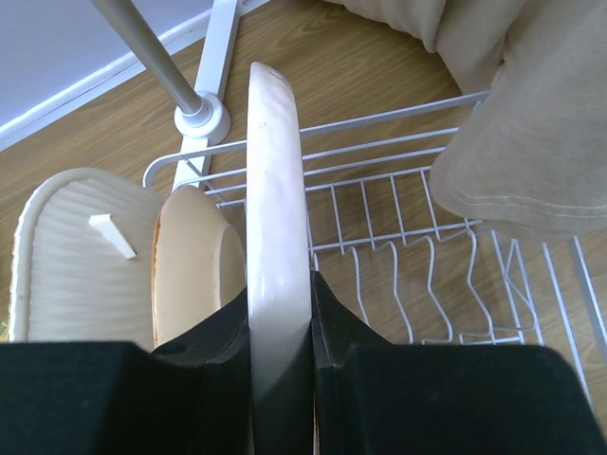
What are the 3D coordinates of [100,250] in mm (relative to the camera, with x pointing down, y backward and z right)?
(11, -217, -121)

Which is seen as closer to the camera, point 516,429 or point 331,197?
point 516,429

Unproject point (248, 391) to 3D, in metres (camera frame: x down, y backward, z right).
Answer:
(0.035, -0.080, -0.013)

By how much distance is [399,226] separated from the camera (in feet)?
1.23

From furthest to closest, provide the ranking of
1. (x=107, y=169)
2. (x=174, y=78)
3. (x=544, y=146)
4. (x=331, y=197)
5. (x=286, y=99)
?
(x=107, y=169) > (x=331, y=197) > (x=174, y=78) > (x=544, y=146) > (x=286, y=99)

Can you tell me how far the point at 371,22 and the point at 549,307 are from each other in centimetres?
36.2

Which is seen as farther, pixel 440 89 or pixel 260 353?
pixel 440 89

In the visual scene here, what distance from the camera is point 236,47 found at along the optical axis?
1.493 feet

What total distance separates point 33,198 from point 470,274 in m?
0.35

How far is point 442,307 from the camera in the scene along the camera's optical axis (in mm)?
356

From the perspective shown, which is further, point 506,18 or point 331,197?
point 331,197

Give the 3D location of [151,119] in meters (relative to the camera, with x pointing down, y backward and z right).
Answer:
(-0.137, -0.451, -0.189)

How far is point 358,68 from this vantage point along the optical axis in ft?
1.39

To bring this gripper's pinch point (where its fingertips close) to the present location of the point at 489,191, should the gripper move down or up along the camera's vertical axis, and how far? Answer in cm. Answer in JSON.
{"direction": "up", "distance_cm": 4.0}

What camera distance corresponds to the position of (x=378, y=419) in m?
0.03

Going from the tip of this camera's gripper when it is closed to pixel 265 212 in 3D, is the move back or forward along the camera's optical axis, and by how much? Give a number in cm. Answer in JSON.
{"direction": "back", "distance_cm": 5.4}

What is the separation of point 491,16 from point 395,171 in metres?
0.20

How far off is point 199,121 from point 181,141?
5.1 centimetres

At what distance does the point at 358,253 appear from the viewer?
0.38 meters

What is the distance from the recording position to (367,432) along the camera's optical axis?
3.0 centimetres

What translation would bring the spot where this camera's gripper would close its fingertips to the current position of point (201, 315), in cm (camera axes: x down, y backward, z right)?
(2.7, -5.3, -5.1)

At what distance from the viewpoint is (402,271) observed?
0.37m

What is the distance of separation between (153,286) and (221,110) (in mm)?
276

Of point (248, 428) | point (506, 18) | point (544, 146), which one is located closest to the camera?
point (248, 428)

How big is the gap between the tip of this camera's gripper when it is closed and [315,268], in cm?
22.9

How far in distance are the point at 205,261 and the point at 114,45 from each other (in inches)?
15.54

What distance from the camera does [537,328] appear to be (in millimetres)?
337
